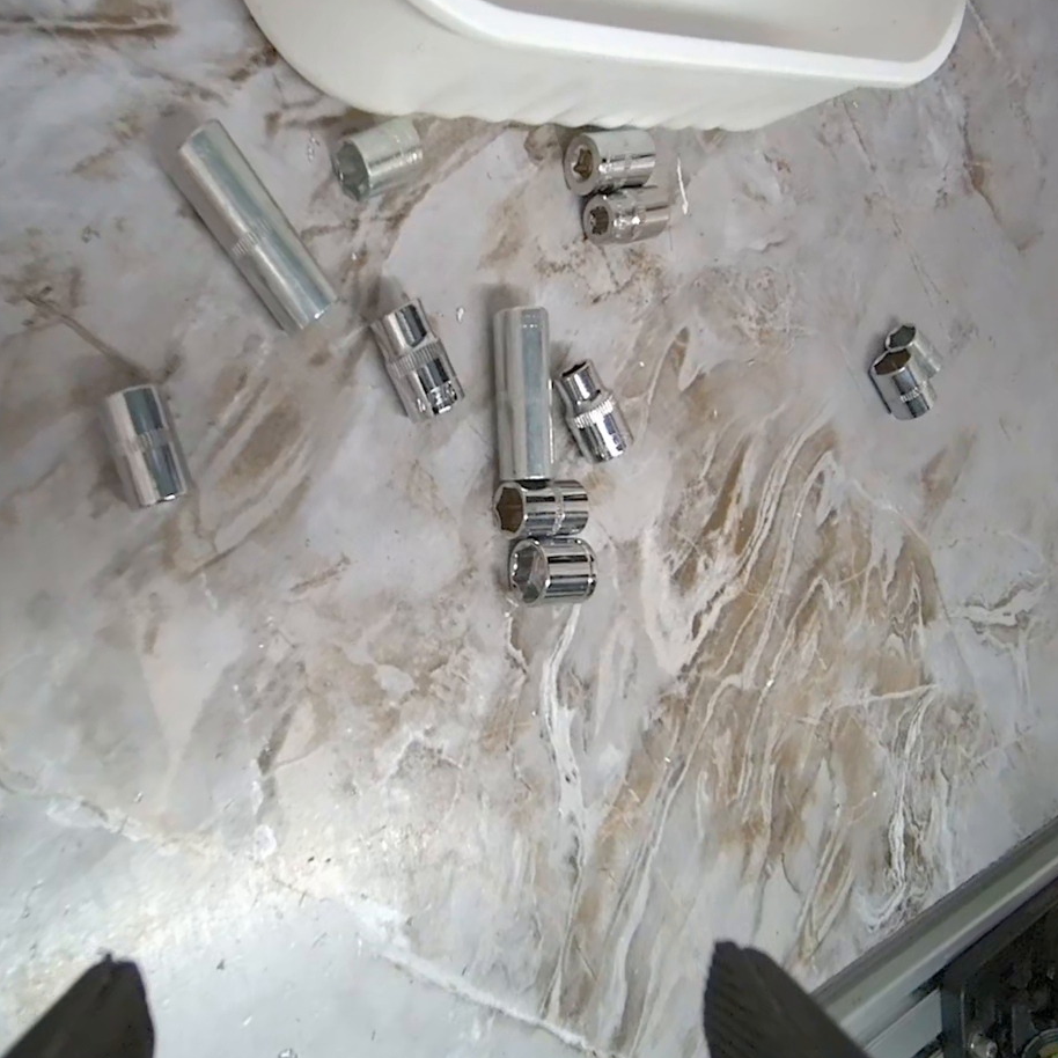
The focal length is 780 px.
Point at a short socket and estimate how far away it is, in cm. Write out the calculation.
Location: (609, 160)
Edge pixels: (562, 164), (656, 159)
Span in the image = sqrt((656 - 562)^2 + (164 - 159)^2) = 94 px
Physical span ≈ 3.0 cm
Depth = focal length * physical span / span in the image = 780 * 3.0 / 94 = 24.9 cm
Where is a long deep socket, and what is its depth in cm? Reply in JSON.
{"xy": [207, 164], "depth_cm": 18.1}
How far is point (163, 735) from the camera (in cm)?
19.2
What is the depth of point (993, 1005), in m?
0.381
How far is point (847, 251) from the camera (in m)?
0.329
